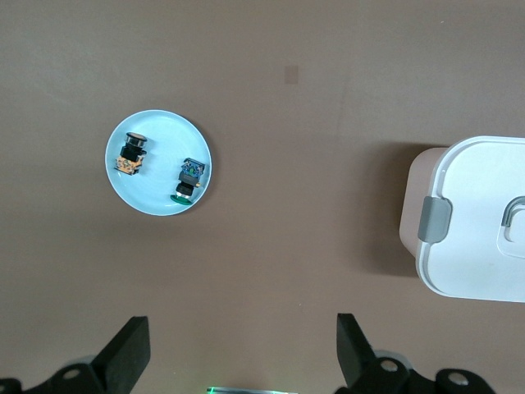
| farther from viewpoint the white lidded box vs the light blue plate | The light blue plate |
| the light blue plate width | 0.19 meters |
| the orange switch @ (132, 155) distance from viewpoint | 0.54 meters |
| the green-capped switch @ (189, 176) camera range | 0.55 meters |
